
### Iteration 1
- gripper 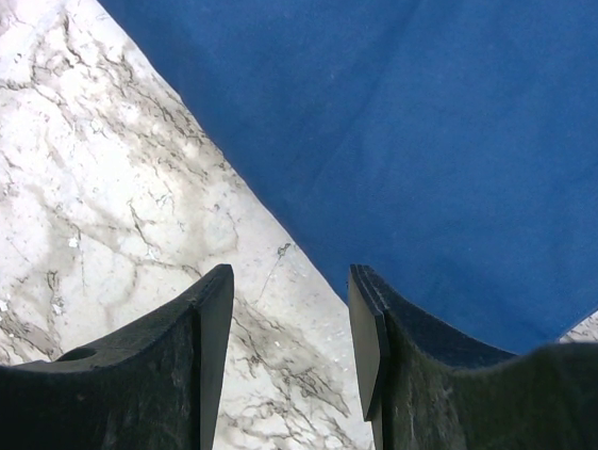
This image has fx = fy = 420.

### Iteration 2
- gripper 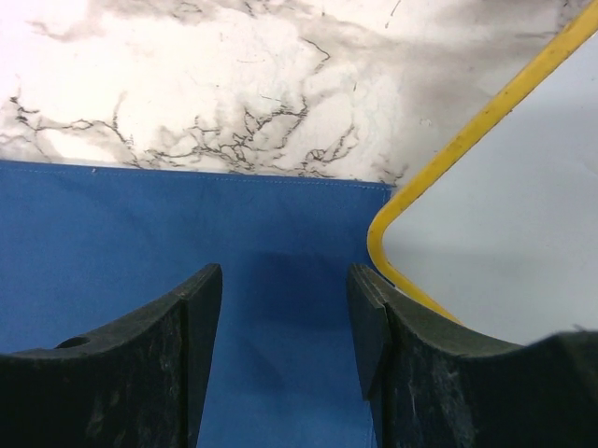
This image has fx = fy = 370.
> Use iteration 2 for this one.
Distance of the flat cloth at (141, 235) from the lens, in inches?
6.9 inches
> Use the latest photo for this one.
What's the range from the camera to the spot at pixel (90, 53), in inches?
7.0 inches

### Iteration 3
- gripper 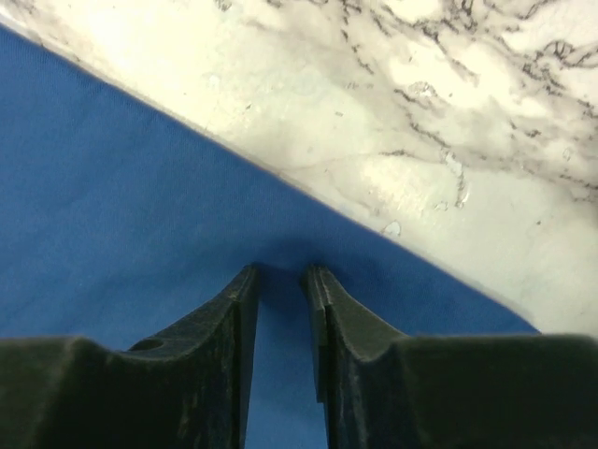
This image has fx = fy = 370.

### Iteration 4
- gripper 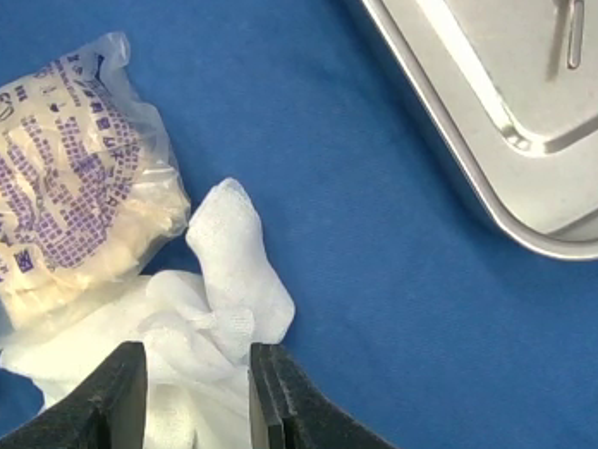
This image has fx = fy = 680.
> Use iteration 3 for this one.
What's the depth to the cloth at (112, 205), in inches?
5.7 inches
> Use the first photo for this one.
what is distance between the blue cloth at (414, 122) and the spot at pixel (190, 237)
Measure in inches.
5.6 inches

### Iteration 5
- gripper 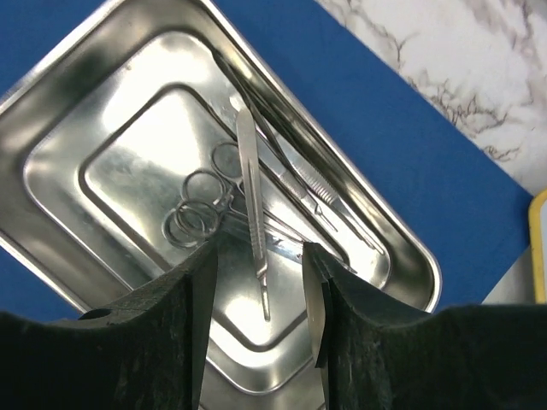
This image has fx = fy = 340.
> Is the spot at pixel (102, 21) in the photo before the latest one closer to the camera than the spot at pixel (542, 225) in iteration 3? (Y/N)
N
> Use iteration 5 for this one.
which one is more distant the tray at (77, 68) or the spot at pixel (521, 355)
the tray at (77, 68)
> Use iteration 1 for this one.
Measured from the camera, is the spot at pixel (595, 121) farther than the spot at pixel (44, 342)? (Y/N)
N
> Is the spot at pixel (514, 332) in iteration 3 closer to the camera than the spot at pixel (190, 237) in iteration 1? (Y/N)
Y
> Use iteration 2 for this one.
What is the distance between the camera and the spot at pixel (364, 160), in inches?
6.9 inches
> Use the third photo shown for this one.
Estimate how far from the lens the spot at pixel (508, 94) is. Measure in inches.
5.2 inches
